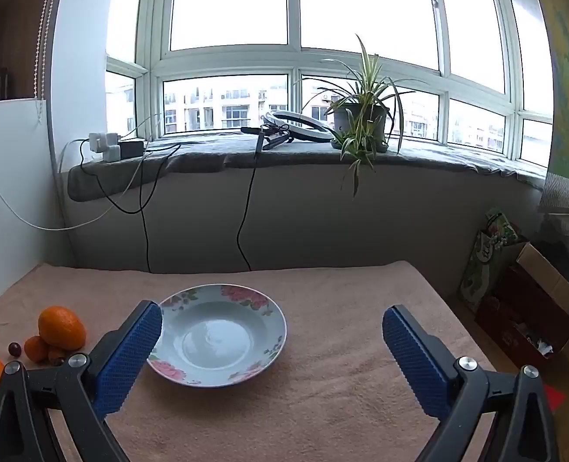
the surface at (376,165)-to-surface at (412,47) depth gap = 568 mm
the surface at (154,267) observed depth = 587 mm
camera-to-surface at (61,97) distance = 447 mm
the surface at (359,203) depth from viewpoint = 591 mm
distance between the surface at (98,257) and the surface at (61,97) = 449 mm
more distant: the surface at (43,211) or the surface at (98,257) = the surface at (98,257)
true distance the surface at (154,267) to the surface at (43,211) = 330 mm
